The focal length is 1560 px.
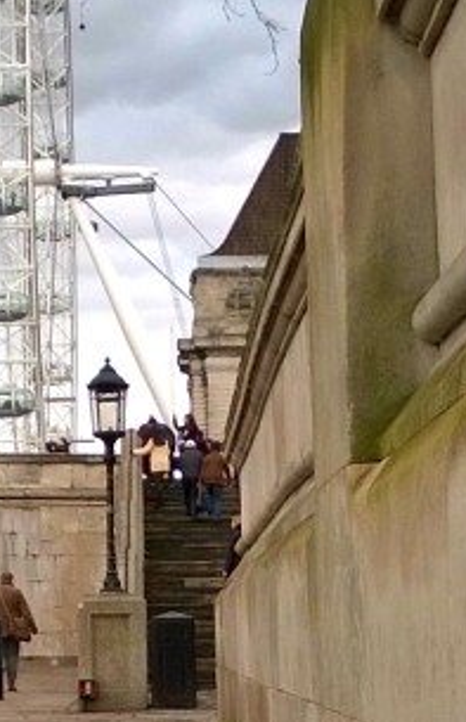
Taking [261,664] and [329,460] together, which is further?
[261,664]

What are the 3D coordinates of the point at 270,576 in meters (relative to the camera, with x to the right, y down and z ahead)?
(0.16, 0.88, 6.37)

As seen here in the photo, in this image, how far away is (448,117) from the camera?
3.77 metres

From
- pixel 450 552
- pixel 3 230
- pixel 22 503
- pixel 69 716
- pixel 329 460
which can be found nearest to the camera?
pixel 450 552

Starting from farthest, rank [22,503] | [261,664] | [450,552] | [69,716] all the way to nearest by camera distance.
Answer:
[22,503]
[69,716]
[261,664]
[450,552]

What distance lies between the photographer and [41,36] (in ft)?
206

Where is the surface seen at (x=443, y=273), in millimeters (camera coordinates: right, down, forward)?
(489, -201, 3681)

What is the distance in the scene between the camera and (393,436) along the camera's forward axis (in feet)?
12.6

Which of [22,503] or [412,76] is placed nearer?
[412,76]

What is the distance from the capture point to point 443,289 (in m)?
3.56

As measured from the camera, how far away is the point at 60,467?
110 feet

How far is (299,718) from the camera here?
17.5ft

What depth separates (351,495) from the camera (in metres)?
3.95

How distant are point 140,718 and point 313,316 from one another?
10.7 m

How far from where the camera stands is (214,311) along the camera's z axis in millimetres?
38210

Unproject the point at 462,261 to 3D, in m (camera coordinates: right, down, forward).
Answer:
(0.49, -0.21, 3.35)

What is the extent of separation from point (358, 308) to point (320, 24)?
0.92 m

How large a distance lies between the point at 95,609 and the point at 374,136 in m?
12.6

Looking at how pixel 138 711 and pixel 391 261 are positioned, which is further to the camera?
pixel 138 711

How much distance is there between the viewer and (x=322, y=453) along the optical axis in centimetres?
461

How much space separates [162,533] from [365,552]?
21797 mm

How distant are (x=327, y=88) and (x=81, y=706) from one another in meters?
12.6

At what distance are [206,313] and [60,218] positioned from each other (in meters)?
36.6
